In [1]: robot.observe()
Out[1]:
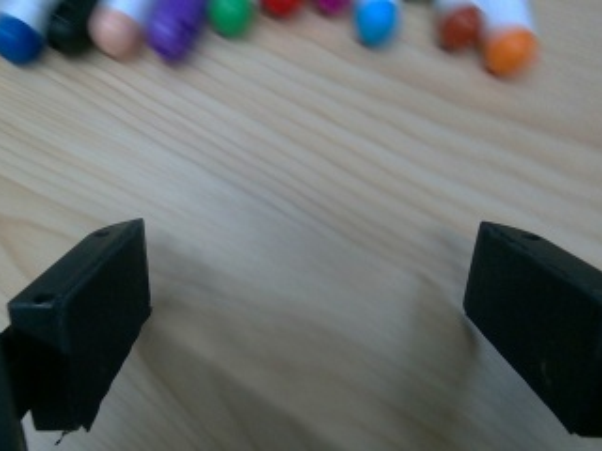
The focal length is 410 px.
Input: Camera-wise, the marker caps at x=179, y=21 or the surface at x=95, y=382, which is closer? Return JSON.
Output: {"value": "surface at x=95, y=382"}
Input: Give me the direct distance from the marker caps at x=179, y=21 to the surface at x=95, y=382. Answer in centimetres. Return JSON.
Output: {"value_cm": 11.5}
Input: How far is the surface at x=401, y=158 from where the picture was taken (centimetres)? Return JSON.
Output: {"value_cm": 12.9}
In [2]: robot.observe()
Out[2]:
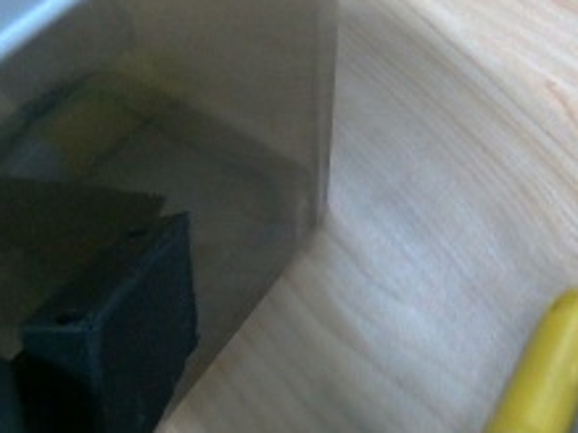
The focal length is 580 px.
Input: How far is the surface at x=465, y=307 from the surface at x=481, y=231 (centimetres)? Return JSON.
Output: {"value_cm": 2.6}
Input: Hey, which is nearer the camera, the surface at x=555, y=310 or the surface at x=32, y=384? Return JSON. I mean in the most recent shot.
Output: {"value": "surface at x=32, y=384"}
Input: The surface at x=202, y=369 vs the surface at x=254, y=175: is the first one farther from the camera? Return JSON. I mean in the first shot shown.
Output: {"value": false}
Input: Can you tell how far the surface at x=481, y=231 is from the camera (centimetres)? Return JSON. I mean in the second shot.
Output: {"value_cm": 16.8}
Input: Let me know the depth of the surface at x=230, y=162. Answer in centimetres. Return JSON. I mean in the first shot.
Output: {"value_cm": 12.4}
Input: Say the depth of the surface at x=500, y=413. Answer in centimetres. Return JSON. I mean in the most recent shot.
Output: {"value_cm": 12.7}
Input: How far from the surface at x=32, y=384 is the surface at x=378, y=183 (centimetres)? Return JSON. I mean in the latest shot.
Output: {"value_cm": 13.2}
